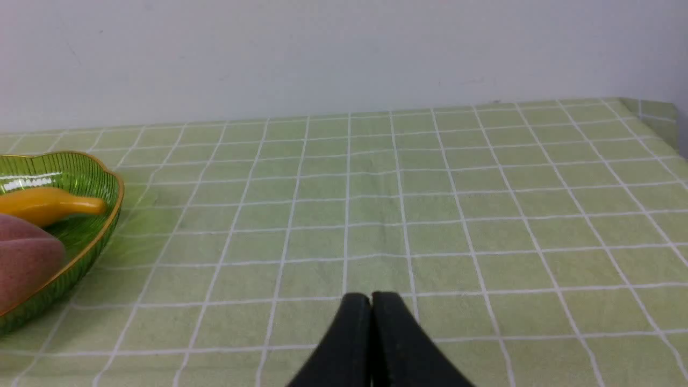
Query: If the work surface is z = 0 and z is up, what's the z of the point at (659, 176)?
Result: 0 mm.
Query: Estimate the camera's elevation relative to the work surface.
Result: 243 mm.
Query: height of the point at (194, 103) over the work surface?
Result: 24 mm.
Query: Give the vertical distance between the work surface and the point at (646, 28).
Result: 75 mm.
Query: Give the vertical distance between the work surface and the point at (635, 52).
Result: 49 mm.
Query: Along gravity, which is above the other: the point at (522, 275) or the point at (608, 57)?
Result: The point at (608, 57).
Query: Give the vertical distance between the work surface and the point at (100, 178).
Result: 31 mm.
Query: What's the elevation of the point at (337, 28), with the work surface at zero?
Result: 98 mm.
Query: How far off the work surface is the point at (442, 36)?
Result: 82 mm.
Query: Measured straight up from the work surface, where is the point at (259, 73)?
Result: 54 mm.
